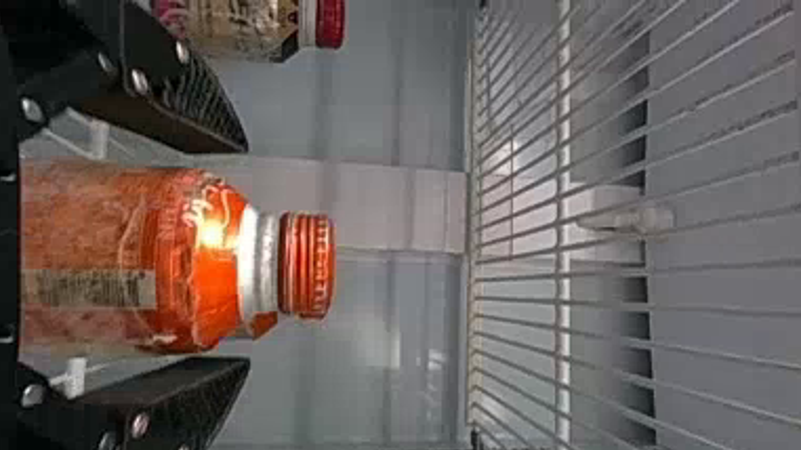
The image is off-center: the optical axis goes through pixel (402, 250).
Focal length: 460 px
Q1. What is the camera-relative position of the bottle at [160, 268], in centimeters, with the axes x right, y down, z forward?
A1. -7.0, 0.5, 13.2

